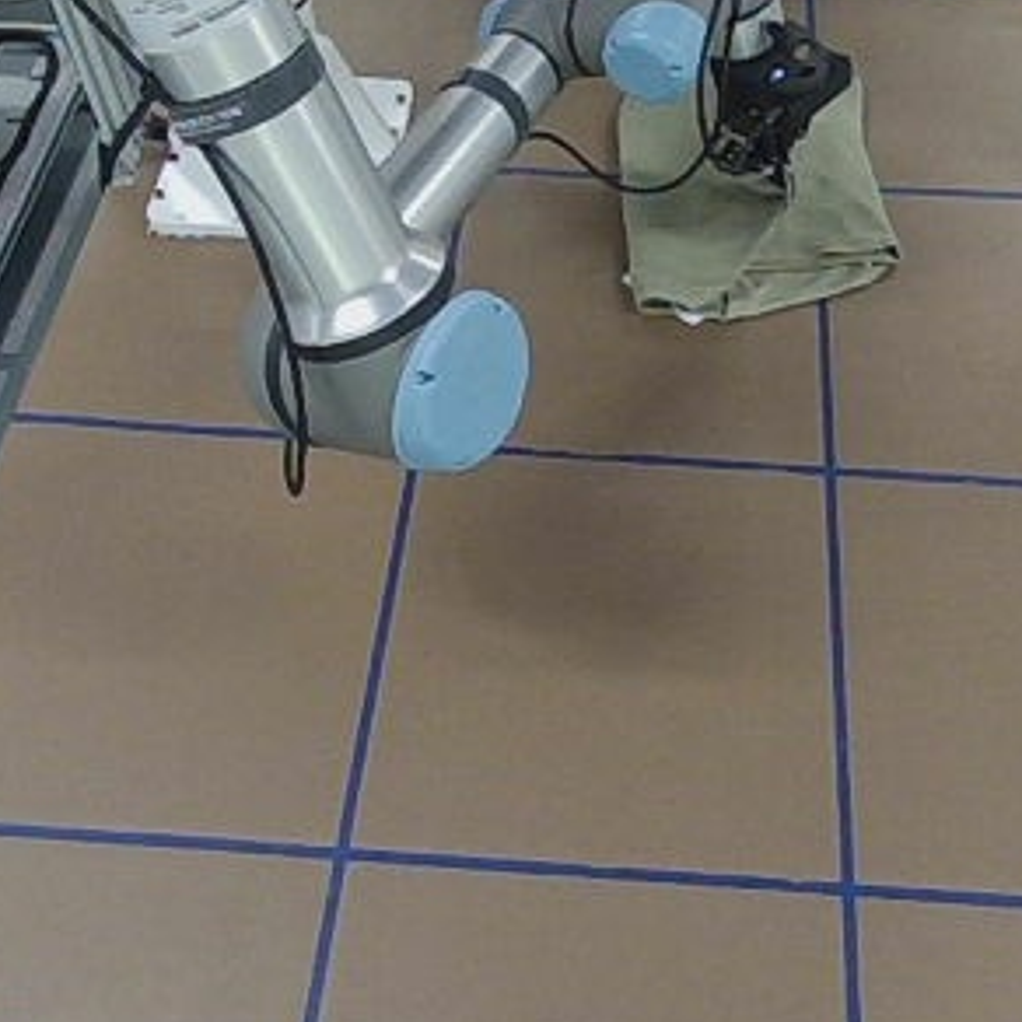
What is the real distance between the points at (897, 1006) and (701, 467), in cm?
50.7
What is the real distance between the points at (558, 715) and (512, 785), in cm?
7.1
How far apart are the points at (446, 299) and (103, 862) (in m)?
0.55
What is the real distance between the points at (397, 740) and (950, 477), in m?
0.57
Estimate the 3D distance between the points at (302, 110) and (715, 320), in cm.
69.9
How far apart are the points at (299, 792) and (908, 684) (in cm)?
51.9
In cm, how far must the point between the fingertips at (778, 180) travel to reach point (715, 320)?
15.4
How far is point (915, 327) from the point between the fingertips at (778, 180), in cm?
21.0
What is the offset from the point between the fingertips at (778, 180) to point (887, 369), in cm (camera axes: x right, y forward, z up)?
11.1, 0.5, -19.0
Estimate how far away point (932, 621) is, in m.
1.14
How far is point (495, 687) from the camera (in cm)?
110.3
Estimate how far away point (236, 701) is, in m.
1.09
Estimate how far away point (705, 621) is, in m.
1.14
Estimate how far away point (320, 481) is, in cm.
122.6
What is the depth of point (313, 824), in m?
1.03
